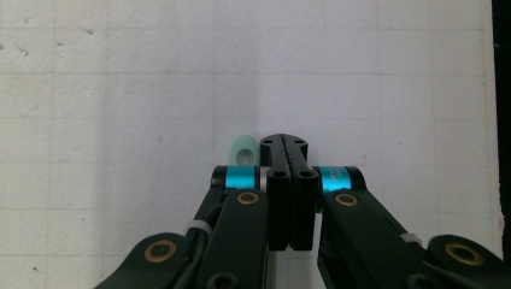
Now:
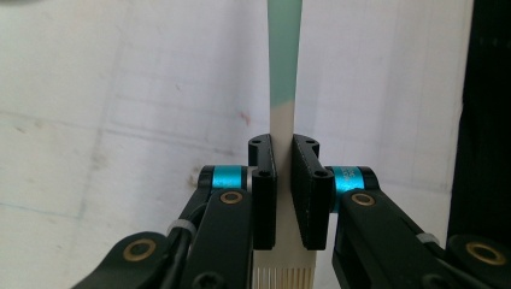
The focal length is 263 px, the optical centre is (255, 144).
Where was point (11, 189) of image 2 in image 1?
out of view
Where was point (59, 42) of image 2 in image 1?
out of view
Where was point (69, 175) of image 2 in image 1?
out of view
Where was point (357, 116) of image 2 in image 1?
hidden
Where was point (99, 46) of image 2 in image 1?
out of view
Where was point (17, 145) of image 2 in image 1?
out of view
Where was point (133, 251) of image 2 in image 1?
on the gripper
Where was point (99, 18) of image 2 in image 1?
out of view
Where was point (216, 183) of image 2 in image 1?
on the gripper
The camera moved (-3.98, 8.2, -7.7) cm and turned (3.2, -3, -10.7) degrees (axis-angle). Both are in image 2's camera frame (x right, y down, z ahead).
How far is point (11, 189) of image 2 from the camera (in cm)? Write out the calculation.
Same point in image 1: out of view, so can't triangulate
Depth by eye: about 18.5 cm
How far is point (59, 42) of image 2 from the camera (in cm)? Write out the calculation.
Same point in image 1: out of view, so can't triangulate
Depth by eye: about 19.6 cm
